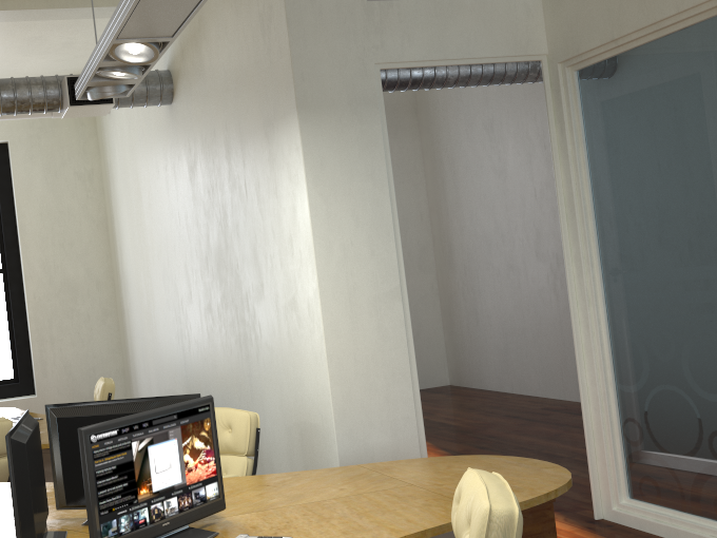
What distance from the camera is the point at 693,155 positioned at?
18.1ft

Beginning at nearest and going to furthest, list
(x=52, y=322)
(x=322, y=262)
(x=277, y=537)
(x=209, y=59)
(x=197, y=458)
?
(x=277, y=537), (x=197, y=458), (x=322, y=262), (x=209, y=59), (x=52, y=322)

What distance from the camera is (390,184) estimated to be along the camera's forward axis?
590cm

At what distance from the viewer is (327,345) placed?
5654 millimetres

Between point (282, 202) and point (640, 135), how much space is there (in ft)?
7.03

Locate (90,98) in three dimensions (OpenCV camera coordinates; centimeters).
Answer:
(-143, -92, 486)

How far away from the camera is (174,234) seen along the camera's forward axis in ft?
28.6

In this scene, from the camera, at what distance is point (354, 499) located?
4.29 meters

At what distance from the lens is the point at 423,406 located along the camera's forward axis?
12009 mm

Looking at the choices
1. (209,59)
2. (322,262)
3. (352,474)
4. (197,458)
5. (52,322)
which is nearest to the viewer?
(197,458)

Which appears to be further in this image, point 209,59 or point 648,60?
point 209,59

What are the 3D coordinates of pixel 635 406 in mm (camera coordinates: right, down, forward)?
(1665, 847, 6153)

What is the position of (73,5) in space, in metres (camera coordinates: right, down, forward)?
(-2.42, -2.26, 7.73)

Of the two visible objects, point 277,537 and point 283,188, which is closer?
point 277,537

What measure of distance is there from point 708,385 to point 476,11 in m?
2.63

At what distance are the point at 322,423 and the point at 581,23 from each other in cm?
293

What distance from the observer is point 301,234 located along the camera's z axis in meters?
5.81

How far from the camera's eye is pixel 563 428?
9.72 meters

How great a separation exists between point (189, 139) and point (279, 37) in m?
2.34

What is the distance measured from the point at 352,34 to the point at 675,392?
112 inches

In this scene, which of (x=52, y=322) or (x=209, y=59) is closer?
(x=209, y=59)

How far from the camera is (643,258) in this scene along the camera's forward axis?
5.95 meters

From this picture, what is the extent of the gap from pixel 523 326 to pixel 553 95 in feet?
19.9
